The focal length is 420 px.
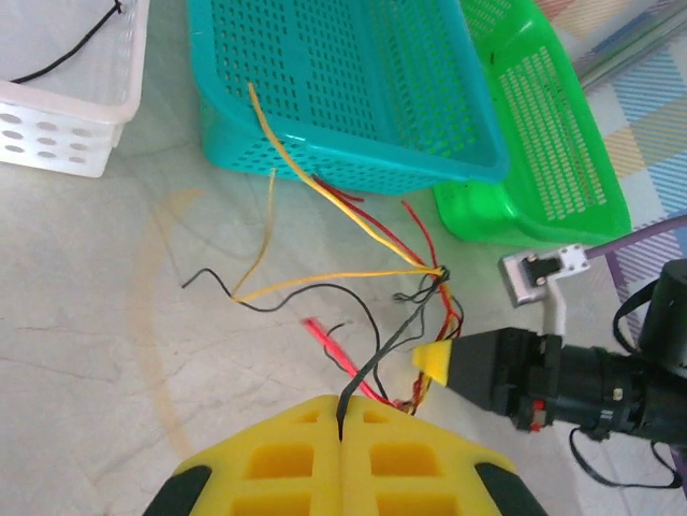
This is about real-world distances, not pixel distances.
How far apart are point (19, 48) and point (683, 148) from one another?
83.9 cm

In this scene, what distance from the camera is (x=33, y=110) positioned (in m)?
0.190

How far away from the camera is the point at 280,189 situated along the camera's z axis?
0.350 meters

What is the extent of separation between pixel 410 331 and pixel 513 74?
0.450 m

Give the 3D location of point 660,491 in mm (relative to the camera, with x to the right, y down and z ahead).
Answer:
(397, 285, 514)

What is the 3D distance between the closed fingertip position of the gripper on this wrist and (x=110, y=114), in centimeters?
19.0

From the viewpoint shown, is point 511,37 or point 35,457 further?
point 511,37

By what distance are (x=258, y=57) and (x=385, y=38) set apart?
0.157 metres

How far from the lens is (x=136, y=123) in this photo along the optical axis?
0.979 feet

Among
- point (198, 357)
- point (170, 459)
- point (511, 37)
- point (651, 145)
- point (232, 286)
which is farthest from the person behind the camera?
point (651, 145)

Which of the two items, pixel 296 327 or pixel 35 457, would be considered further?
pixel 296 327

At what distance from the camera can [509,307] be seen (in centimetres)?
47.0

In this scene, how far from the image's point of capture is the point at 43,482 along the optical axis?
0.207 m

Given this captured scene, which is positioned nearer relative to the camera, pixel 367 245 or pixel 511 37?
pixel 367 245

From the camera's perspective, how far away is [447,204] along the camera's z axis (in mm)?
434

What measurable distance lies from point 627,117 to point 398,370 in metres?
0.674

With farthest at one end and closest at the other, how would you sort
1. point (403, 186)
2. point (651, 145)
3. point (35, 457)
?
point (651, 145) > point (403, 186) > point (35, 457)

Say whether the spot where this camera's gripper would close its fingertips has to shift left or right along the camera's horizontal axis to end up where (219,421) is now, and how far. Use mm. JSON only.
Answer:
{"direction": "left", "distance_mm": 74}

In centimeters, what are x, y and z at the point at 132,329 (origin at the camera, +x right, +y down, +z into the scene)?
(-12.3, 4.2, 25.2)

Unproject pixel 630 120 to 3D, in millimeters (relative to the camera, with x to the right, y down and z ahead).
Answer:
(505, -238, 717)

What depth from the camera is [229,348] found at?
0.281 meters

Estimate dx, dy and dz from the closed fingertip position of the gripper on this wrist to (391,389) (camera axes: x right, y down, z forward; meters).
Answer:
(0.043, 0.071, 0.250)

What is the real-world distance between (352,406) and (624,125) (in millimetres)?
854

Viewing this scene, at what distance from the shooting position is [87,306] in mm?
243

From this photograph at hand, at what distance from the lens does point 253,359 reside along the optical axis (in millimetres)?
288

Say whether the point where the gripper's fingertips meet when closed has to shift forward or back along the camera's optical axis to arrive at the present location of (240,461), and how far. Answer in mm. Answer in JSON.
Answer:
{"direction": "back", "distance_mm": 28}

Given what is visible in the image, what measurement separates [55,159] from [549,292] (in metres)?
0.334
